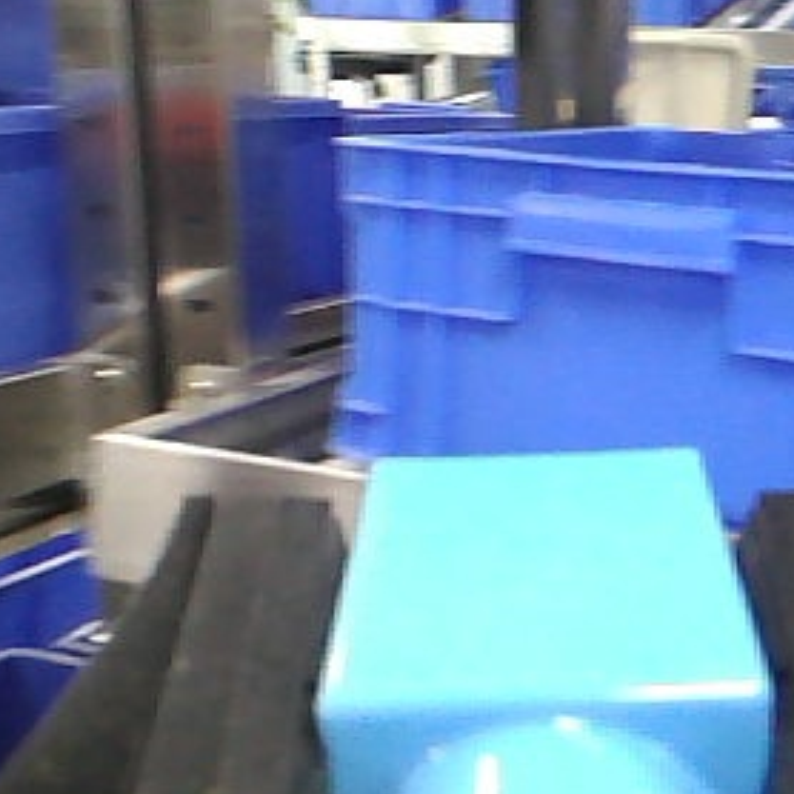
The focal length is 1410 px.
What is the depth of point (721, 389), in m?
0.632
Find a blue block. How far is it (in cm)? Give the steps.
Location: (546, 701)
Edges: (318, 698), (769, 698)
Size in the image = 769 - 318 = 451 px
Real size ~ 2.9 cm
Distance from the camera = focal length * real size / size in the image = 1410 * 2.9 / 451 = 9.1 cm
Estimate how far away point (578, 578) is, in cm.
10.2
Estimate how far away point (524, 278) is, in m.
0.676
